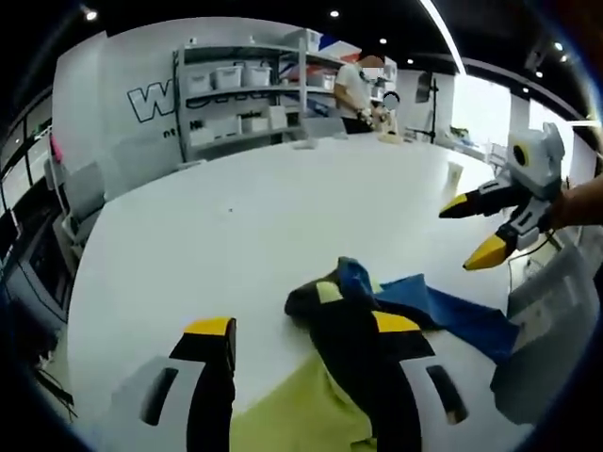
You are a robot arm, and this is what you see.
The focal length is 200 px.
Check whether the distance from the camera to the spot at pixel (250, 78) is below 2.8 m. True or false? true
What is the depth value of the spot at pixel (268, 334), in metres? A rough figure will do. 0.21 m
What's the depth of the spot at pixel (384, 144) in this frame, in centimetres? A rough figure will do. 118 cm
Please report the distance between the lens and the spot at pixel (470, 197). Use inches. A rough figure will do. 8 in
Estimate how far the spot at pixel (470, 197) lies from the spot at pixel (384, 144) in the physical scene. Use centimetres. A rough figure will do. 116 cm
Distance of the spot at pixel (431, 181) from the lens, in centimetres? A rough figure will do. 63 cm
